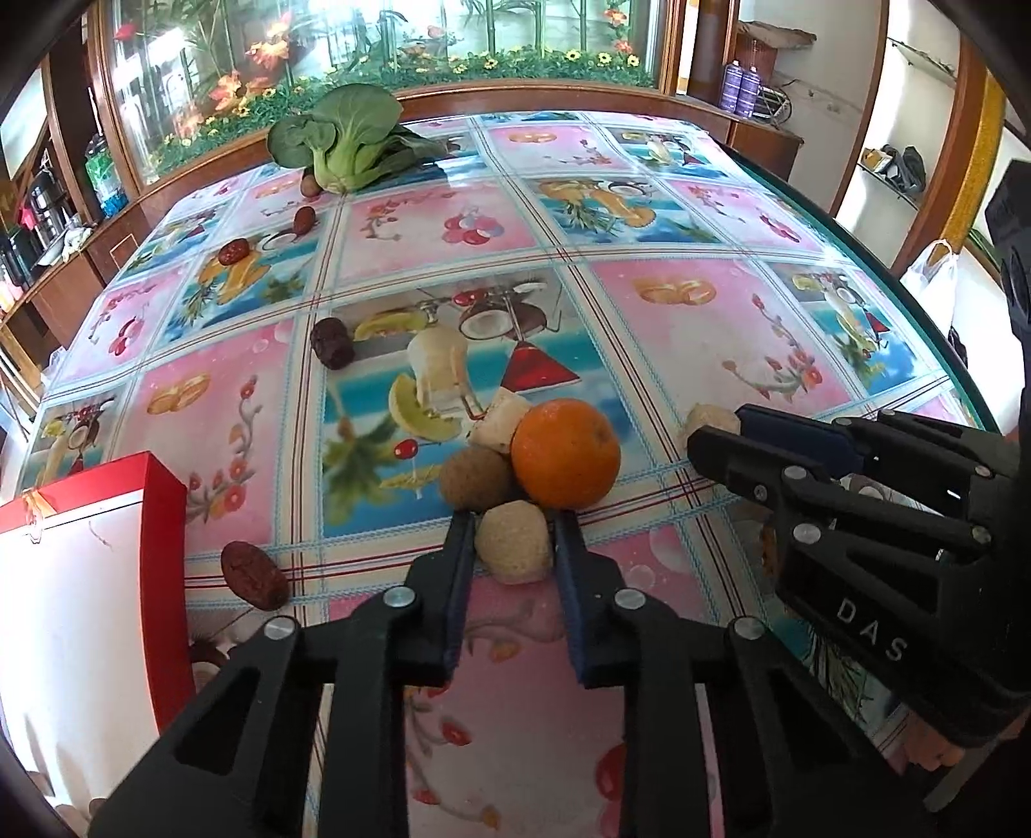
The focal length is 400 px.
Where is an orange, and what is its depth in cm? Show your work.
Location: (564, 443)
Edge pixels: (565, 398), (565, 508)
Size in pixels = 508 − 398 = 110 px
Actual size ≈ 3.3 cm
Depth = focal length × actual size ÷ size in pixels = 400 × 3.3 ÷ 110 = 12.0 cm
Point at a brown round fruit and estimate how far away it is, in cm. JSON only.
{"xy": [238, 248], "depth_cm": 22.8}
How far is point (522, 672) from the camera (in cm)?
10.2
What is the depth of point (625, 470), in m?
0.141
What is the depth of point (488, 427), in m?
0.131
